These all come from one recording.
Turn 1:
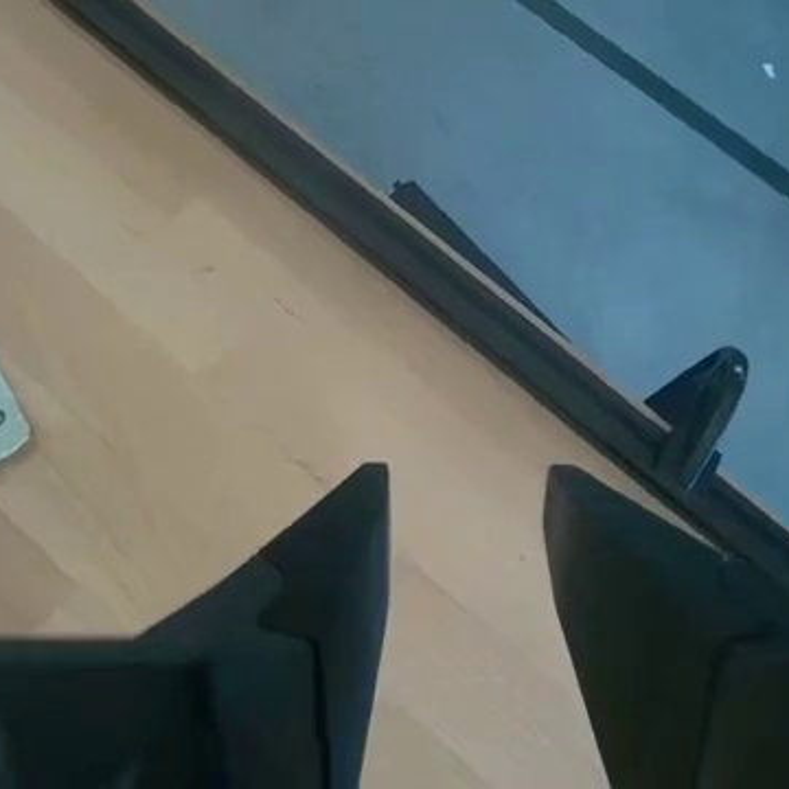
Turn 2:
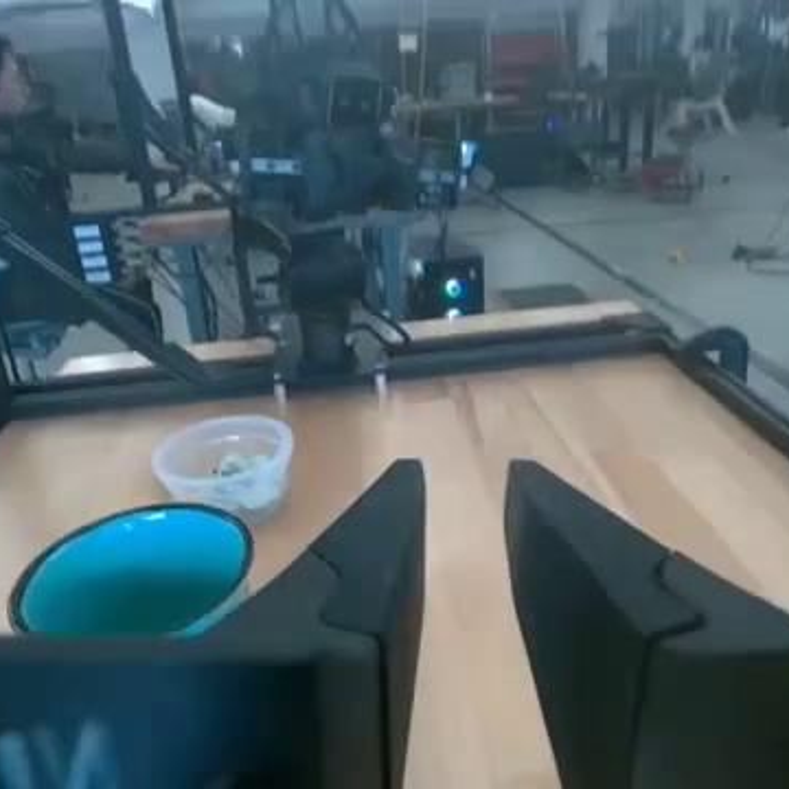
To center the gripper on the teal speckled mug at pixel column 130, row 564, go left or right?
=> Left.
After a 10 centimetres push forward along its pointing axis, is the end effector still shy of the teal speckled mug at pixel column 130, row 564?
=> Yes.
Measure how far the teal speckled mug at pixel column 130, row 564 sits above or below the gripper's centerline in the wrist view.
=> 16.5 centimetres down.
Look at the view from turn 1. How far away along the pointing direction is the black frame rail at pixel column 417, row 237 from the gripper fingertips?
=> Approximately 24.9 centimetres.
